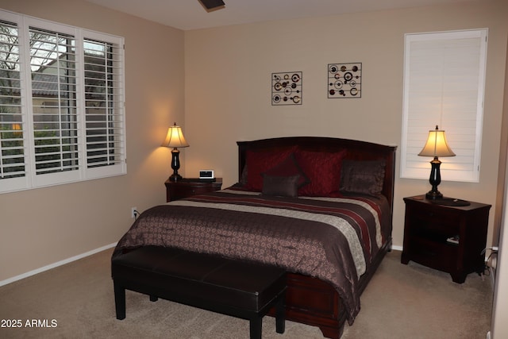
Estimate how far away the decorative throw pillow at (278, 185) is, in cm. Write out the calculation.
Edges: (262, 184), (298, 186)
True span: about 34.8 cm
Span in the image = sqrt((298 - 262)^2 + (186 - 184)^2) = 36 px
Focal length: about 430 px
Distance from the camera = focal length * true span / span in the image = 430 * 34.8 / 36 = 415.7 cm
